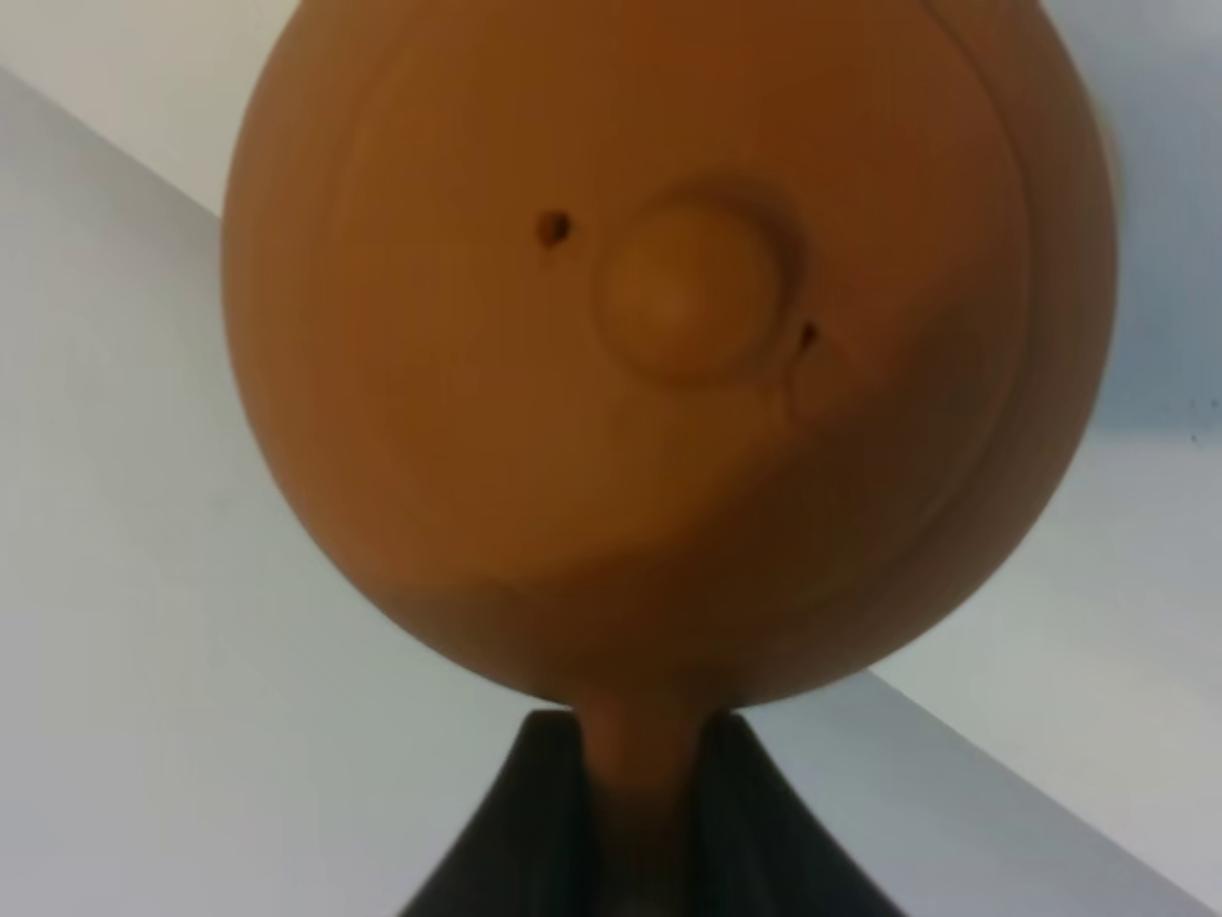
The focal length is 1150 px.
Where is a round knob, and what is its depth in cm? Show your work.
Position in the image: (694, 277)
Endpoints: (690, 201), (690, 383)
Apparent size = 383 − 201 = 182 px
Actual size ≈ 1.4 cm
Distance = focal length × actual size ÷ apparent size = 1150 × 1.4 ÷ 182 = 8.8 cm
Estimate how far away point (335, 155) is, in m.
0.094
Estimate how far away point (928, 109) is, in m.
0.091
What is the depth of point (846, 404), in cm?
9.3
